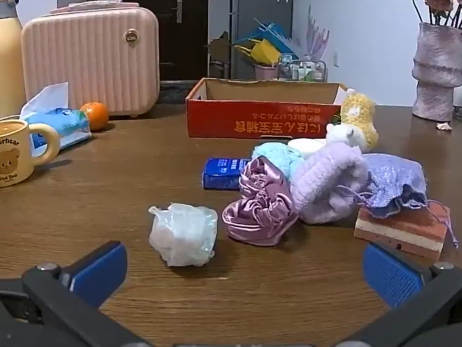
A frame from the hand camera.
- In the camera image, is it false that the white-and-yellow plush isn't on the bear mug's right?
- Yes
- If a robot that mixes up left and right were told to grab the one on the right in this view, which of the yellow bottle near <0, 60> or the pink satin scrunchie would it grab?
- The yellow bottle
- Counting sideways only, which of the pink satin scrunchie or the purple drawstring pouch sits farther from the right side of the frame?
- The pink satin scrunchie
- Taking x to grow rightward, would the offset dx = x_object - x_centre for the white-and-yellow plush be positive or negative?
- Positive
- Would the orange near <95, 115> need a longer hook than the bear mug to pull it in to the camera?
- Yes
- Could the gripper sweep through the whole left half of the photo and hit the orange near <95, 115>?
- Yes
